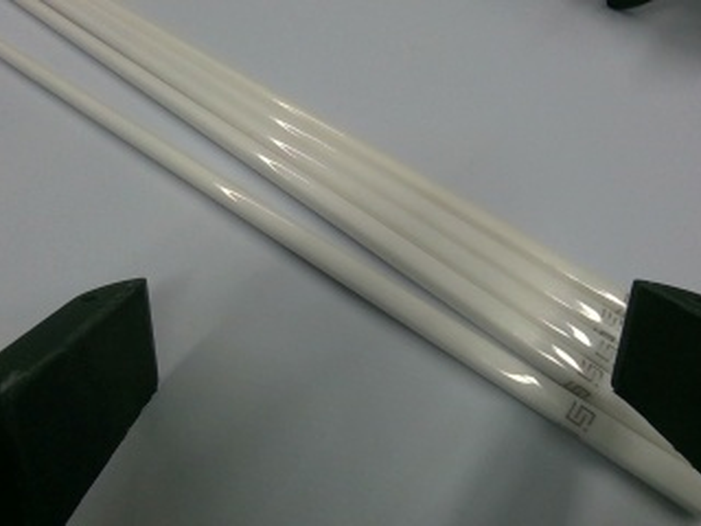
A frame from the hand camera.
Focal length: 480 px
Looking at the point at (594,189) and the point at (294,345), what sits nearer the lens is the point at (294,345).
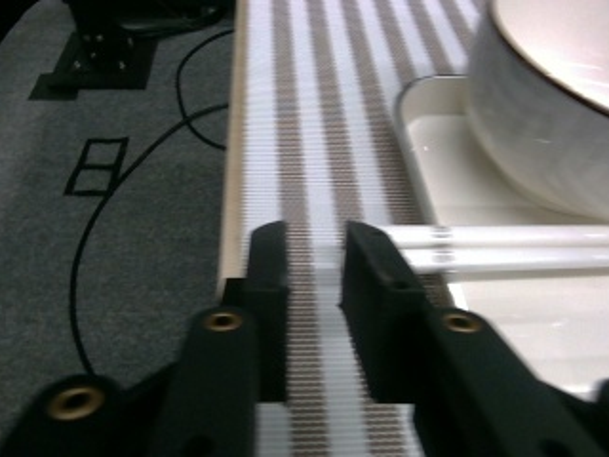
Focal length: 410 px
Looking at the point at (271,259) and the point at (322,206), what sits nearer the lens is the point at (271,259).
